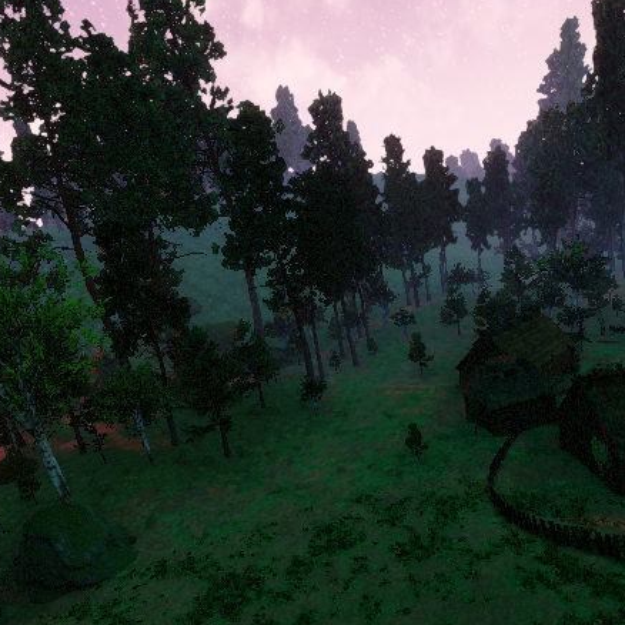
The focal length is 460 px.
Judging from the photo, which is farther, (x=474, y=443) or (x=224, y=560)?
(x=474, y=443)

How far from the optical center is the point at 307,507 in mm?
36349

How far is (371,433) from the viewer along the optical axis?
48044 millimetres

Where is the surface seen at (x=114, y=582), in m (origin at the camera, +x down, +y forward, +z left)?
(19.32, 31.49, 13.96)

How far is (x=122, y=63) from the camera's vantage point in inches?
2353

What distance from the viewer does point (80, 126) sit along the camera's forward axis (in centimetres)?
5651

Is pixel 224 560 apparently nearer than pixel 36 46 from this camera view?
Yes

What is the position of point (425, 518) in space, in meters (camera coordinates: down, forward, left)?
(14.85, 31.11, -8.16)

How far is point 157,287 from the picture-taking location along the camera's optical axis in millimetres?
66629

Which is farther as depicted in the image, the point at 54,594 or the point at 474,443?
the point at 474,443

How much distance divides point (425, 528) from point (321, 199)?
5046 centimetres

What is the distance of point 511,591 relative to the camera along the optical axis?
21486mm

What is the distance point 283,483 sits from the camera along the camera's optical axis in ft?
136

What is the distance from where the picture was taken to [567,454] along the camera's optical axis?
3771 cm

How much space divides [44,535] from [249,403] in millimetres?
28828

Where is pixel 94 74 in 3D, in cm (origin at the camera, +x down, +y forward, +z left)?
(-2884, 6046, 2661)

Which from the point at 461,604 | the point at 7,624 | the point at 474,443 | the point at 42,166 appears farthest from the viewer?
the point at 42,166

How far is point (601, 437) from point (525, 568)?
14.6 meters

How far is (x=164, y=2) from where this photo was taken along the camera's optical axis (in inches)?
2809

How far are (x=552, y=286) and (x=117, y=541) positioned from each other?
2807 inches

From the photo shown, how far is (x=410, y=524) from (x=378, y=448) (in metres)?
13.1

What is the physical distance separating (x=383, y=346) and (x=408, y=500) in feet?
151

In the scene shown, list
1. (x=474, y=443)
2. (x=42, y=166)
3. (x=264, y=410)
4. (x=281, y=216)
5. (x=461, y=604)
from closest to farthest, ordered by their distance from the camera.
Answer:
1. (x=461, y=604)
2. (x=474, y=443)
3. (x=281, y=216)
4. (x=264, y=410)
5. (x=42, y=166)
